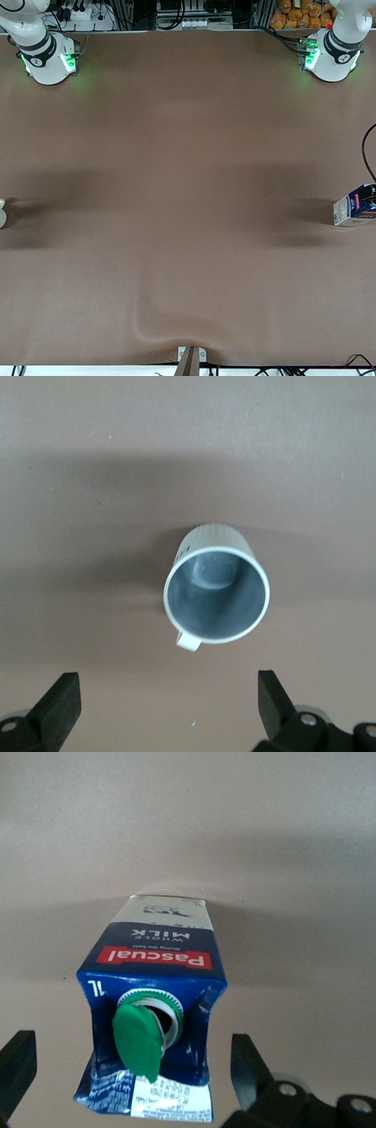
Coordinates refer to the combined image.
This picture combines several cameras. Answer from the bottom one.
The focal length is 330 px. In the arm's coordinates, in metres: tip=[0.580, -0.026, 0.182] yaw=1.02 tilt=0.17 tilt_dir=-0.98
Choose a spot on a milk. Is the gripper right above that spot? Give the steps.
Milk: at (151, 1013)
Spot straight below the gripper: (134, 1051)
Gap right in the picture ≈ 0.010 m
Gap up in the picture ≈ 0.031 m
Picture right, in the arm's axes = (cos(yaw), sin(yaw)) = (cos(1.02), sin(1.02)) = (0.523, 0.852)
Picture up, in the arm's axes = (-sin(yaw), cos(yaw)) = (-0.852, 0.523)
Move = gap right × picture right + gap up × picture up = 0.010 × (0.523, 0.852) + 0.031 × (-0.852, 0.523) = (-0.021, 0.025) m
Target = tip + move = (0.580, -0.026) + (-0.021, 0.025) = (0.559, -0.001) m
Distance to move = √((-0.021)² + 0.025²) = 0.033 m
Lined up (within 0.02 m)? 0.033 ≥ 0.02, so no
